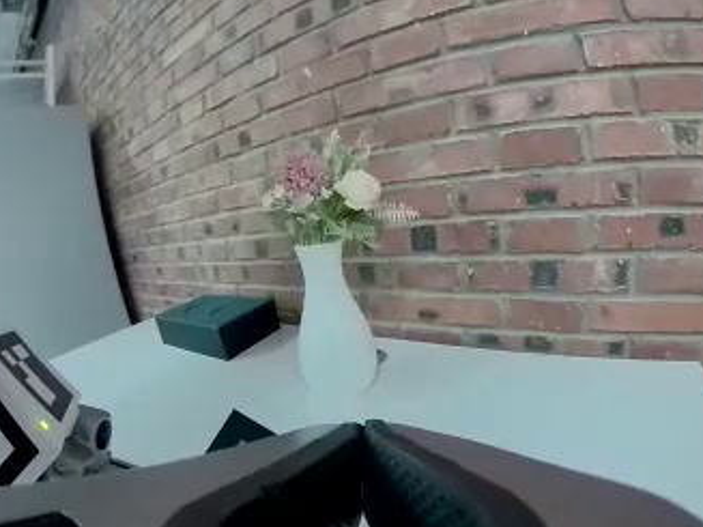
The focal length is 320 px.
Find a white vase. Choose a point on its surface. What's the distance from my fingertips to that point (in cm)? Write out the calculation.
Where the fingertips would meet: pixel (342, 411), depth ≈ 10.7 cm
White vase: pixel (336, 336), depth ≈ 40.6 cm
Forward = object depth - fingertip depth = 40.6 - 10.7 = 29.9 cm
Right of the fingertips ≈ -2.6 cm
Down from the fingertips ≈ 4.6 cm
Straight-line distance = √(forward² + right² + down²) = √(29.9² + (-2.6)² + 4.6²) = 30.4 cm
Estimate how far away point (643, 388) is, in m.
0.32
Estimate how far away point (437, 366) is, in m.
0.47
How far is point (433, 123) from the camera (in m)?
0.46
